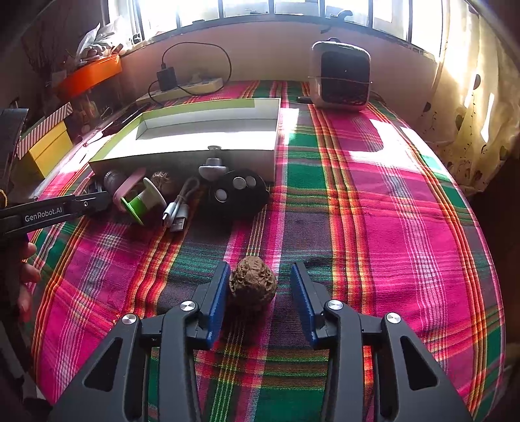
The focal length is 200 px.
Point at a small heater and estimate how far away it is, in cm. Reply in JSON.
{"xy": [340, 68], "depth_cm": 24.4}
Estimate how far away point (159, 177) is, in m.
0.16
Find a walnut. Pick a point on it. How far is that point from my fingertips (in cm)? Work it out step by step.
Where the fingertips would meet: at (260, 272), depth ≈ 12.9 cm
Walnut: at (253, 283), depth ≈ 9.8 cm
Forward = object depth - fingertip depth = 9.8 - 12.9 = -3.1 cm
Right of the fingertips ≈ -0.4 cm
Down from the fingertips ≈ -0.3 cm
Total distance = √(forward² + right² + down²) = √((-3.1)² + (-0.4)² + (-0.3)²) = 3.1 cm
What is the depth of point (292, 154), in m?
0.21
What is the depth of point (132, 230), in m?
0.16
